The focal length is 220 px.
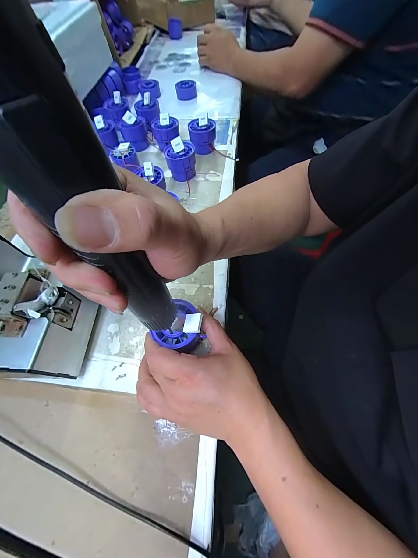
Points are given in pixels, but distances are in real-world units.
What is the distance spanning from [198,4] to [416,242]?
133.3 centimetres

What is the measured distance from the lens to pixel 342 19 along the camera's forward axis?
42.7 cm

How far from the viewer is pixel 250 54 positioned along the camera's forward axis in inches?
23.15

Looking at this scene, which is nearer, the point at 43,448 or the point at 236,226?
the point at 236,226

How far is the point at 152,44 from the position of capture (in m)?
0.802

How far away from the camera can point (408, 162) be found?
0.606ft

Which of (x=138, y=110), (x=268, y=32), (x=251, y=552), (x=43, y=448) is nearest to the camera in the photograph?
(x=43, y=448)

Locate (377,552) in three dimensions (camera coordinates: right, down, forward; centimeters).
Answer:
(12.7, 20.5, 16.4)

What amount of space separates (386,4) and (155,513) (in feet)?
2.752

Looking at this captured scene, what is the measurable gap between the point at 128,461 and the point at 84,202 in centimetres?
25.8

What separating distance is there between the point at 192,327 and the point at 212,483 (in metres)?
0.154

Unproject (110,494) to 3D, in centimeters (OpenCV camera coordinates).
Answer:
(-9.4, 20.6, 20.8)

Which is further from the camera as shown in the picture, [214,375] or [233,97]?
[233,97]

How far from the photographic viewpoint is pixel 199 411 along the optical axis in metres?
0.202

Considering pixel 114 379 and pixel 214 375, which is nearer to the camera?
pixel 214 375

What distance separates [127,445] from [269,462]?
0.469 ft

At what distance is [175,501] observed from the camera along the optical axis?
205mm

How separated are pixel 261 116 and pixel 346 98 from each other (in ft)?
0.935

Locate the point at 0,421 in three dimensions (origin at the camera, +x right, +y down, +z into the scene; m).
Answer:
(-0.236, 0.160, 0.246)

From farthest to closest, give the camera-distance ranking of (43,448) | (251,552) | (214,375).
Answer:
(251,552)
(43,448)
(214,375)

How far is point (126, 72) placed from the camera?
24.93 inches

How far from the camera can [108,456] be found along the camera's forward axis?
0.224 metres

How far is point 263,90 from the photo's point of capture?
564 millimetres
